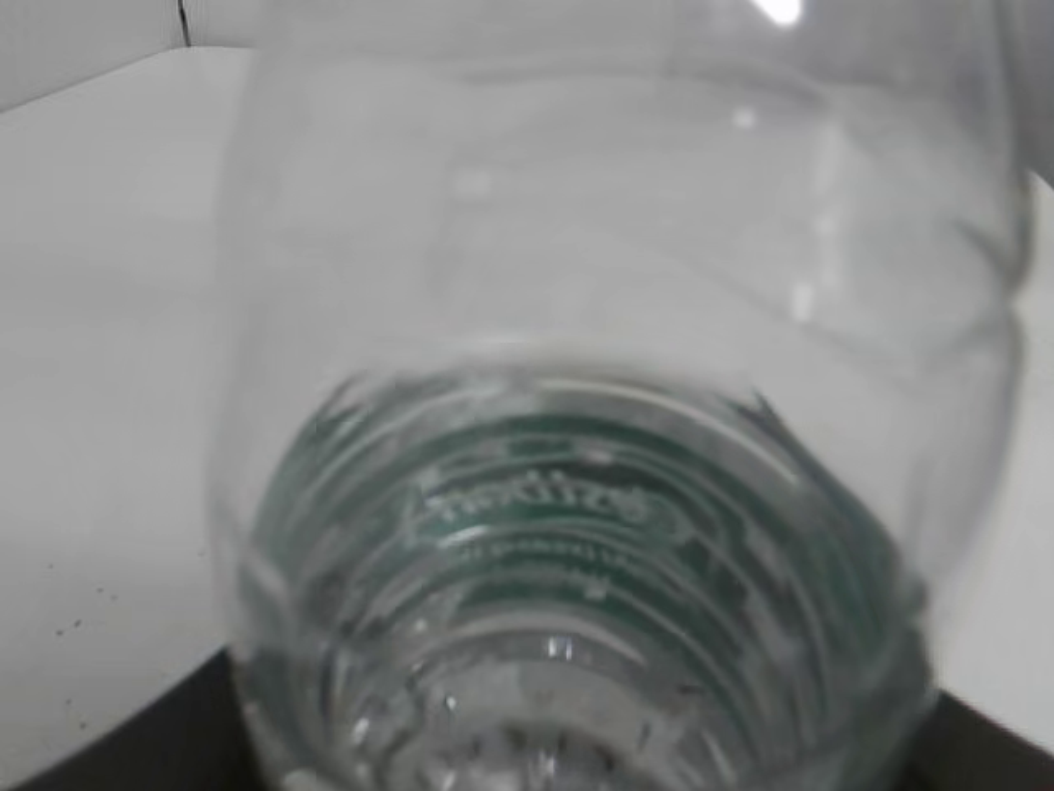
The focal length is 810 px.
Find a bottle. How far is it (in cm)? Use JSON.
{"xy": [610, 328], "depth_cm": 29.0}
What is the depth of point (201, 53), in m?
0.61
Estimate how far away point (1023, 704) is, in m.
0.16
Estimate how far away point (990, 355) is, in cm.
28.4
